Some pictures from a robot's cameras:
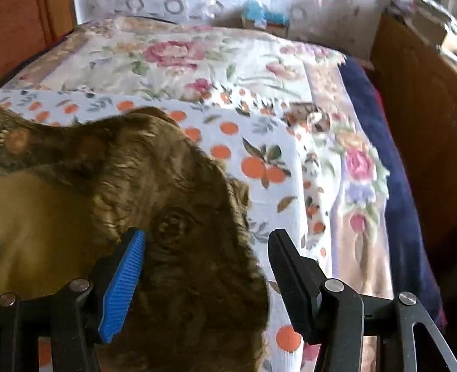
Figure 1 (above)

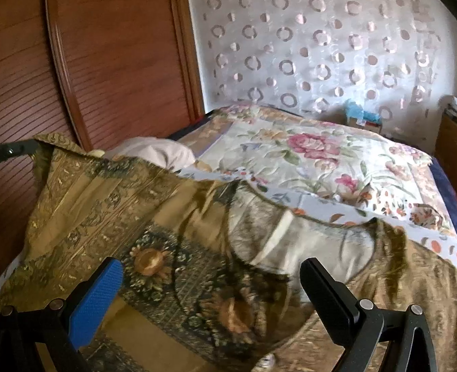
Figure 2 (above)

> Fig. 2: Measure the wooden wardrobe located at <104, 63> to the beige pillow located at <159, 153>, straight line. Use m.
Around 0.652m.
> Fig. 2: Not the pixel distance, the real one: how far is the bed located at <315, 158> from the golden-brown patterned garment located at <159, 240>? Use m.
Around 0.793m.
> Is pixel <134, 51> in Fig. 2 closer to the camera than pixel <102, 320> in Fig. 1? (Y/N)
N.
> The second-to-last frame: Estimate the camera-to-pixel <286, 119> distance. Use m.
Around 0.739m.
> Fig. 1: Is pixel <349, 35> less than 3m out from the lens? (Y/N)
Y.
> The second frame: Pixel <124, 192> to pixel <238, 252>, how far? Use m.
Around 0.190m.
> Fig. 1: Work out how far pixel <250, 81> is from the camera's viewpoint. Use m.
Around 0.872m.
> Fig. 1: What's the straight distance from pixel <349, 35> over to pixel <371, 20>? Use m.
Around 0.222m.
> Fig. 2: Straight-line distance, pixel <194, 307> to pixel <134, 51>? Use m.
Around 0.991m.
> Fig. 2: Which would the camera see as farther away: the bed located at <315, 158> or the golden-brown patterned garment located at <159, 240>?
The bed.
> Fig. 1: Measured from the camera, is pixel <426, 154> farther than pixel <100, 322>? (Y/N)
Y.
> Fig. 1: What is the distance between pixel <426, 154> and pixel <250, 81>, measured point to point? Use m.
Around 0.955m.
